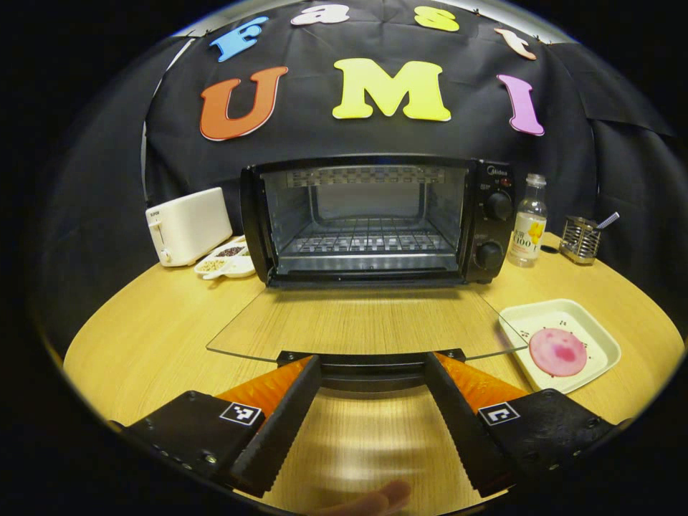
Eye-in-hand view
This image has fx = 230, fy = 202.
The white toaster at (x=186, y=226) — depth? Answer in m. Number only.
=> 0.391
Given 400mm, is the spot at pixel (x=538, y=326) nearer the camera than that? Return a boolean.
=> true
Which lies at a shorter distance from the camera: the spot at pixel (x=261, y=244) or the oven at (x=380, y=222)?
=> spot at pixel (x=261, y=244)
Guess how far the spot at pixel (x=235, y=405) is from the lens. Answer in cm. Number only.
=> 6.8
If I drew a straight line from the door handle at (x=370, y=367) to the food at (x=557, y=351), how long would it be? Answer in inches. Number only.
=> 7.7
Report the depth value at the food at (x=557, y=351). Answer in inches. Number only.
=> 5.3
